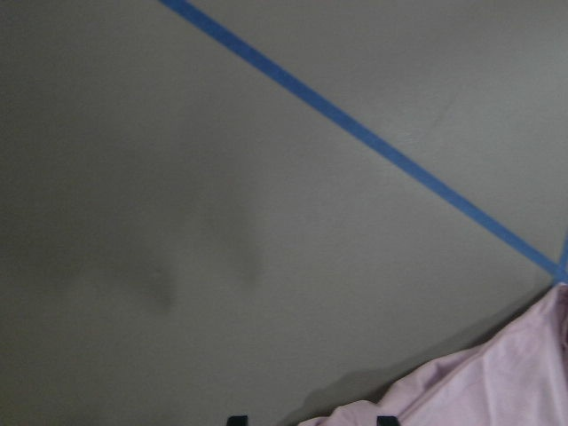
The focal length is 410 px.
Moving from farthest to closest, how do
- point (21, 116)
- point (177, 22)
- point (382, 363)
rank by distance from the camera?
point (382, 363), point (177, 22), point (21, 116)

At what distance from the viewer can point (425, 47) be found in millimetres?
282

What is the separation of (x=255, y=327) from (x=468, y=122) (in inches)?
7.99

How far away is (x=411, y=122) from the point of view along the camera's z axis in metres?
0.273

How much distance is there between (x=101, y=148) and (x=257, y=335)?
130 mm

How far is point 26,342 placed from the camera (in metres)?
0.193

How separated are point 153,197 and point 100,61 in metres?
0.075

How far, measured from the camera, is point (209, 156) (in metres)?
0.229

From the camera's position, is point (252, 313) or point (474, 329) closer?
point (252, 313)

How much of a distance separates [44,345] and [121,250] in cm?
5.6

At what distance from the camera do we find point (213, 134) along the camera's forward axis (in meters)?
0.231

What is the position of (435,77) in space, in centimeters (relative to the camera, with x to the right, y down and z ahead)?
(10.3, -9.4, 28.3)

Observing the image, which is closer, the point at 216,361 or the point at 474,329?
the point at 216,361

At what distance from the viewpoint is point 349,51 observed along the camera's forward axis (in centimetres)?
26.3

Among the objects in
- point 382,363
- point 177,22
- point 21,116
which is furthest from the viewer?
point 382,363

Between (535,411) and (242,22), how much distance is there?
0.328 metres

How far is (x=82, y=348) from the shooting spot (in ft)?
0.660

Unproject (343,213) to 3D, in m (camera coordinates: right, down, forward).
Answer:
(0.037, -0.001, 0.254)

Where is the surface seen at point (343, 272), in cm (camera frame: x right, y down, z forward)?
(3.6, 3.5, 25.1)

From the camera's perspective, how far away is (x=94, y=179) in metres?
0.209

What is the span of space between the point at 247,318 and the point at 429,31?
22.7cm

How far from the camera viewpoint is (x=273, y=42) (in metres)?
0.246

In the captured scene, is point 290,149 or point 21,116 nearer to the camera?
point 21,116
